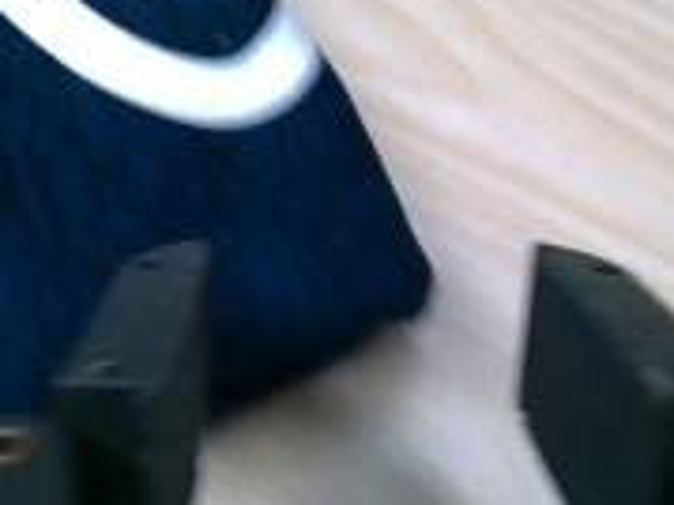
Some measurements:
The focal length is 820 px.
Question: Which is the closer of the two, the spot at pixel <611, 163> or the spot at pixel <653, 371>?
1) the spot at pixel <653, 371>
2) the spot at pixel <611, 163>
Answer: 1) the spot at pixel <653, 371>

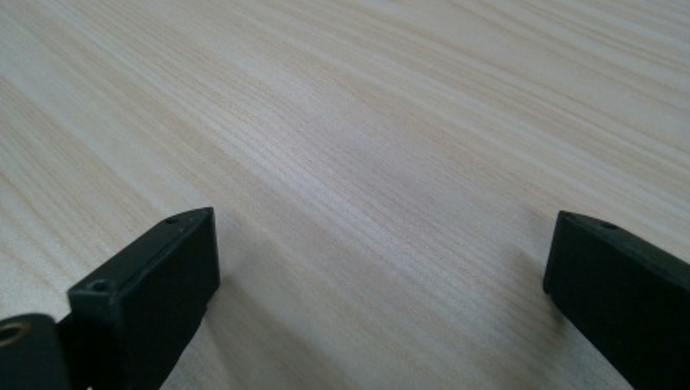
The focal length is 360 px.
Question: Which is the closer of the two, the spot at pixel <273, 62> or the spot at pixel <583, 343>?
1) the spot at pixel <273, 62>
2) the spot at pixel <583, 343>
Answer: 2) the spot at pixel <583, 343>

